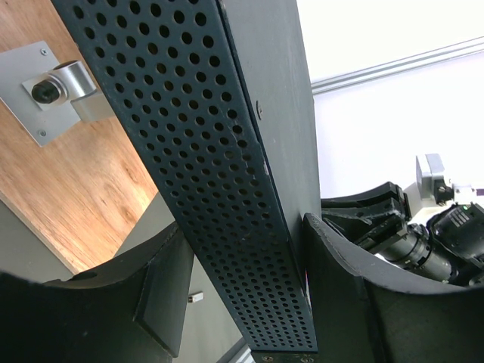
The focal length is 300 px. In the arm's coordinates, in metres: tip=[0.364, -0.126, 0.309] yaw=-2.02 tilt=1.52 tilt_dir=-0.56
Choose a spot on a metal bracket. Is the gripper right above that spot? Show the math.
Metal bracket: pixel (29, 67)
Spot straight below the gripper: (247, 219)
Offset right in the picture: about -0.035 m
Offset up in the picture: about 0.231 m
Picture right, in the arm's axes = (cos(yaw), sin(yaw)) = (cos(-2.02), sin(-2.02)) = (-0.434, -0.901)
Picture up, in the arm's axes = (-sin(yaw), cos(yaw)) = (0.901, -0.434)
Move = offset right * picture right + offset up * picture up = -0.035 * (-0.434, -0.901) + 0.231 * (0.901, -0.434) = (0.223, -0.069) m
Target = tip + move = (0.364, -0.126) + (0.223, -0.069) = (0.587, -0.195) m
Length of the move = sqrt(0.223^2 + (-0.069)^2) = 0.233 m
Lined up (within 0.02 m)? 0.233 >= 0.02, so no
